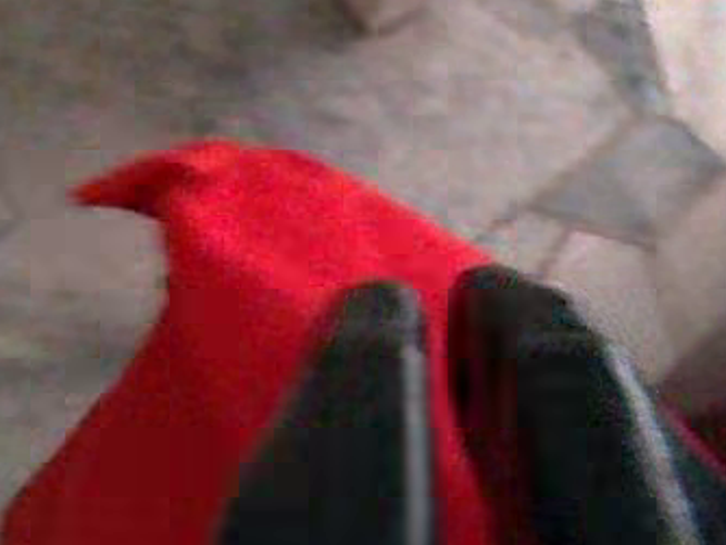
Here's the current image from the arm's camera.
I want to know how far the spot at (544,417) is from the camera. [centimetres] Roughly is fine. 7 centimetres
Distance of the spot at (537,124) from the lens, in centimetres? Roughly is fine. 62 centimetres
So how far is the spot at (664,70) from the spot at (720,140), in centimetres? Roughly is fine. 7 centimetres
Work out which of the spot at (355,74) and the spot at (664,70) is closer to the camera. the spot at (355,74)
How far off is the spot at (557,252) from whoever took this picture, in centimetres? Roughly is fine. 59 centimetres
